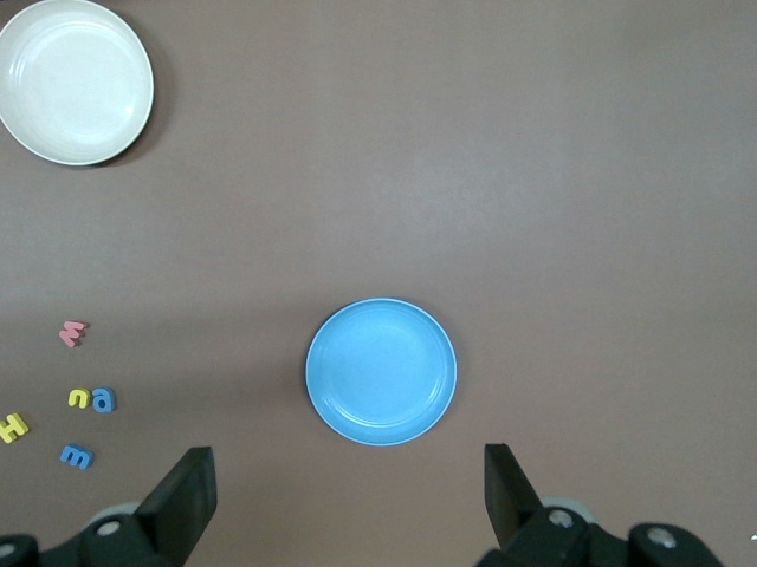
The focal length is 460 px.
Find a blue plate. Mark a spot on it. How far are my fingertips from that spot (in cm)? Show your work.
Where the fingertips would meet: pixel (351, 451), depth ≈ 16.4 cm
Blue plate: pixel (382, 365), depth ≈ 61.3 cm
Forward = object depth - fingertip depth = 61.3 - 16.4 = 44.9 cm
Right of the fingertips ≈ 1.3 cm
Down from the fingertips ≈ 4.8 cm
Straight-line distance = sqrt(forward^2 + right^2 + down^2) = sqrt(44.9^2 + 1.3^2 + 4.8^2) = 45.2 cm
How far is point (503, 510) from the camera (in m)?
0.126
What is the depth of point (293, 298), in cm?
61.0
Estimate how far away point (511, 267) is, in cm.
61.2
